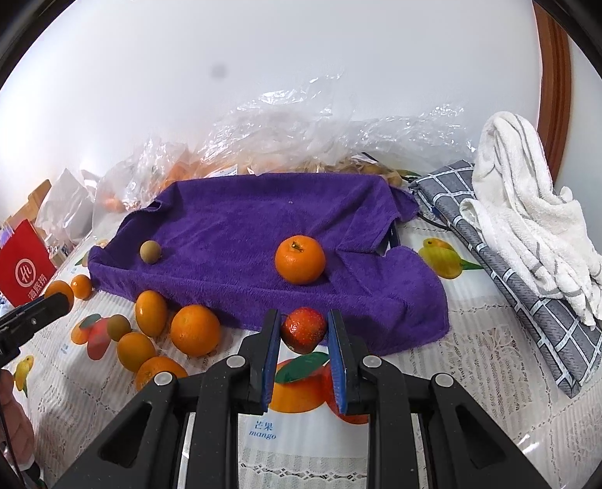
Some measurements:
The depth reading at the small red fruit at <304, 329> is 103 mm.
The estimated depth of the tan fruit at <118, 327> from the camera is 160 mm.
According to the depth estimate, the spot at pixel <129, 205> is 361 mm from the camera.
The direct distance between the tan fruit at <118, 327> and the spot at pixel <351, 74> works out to 455 mm.
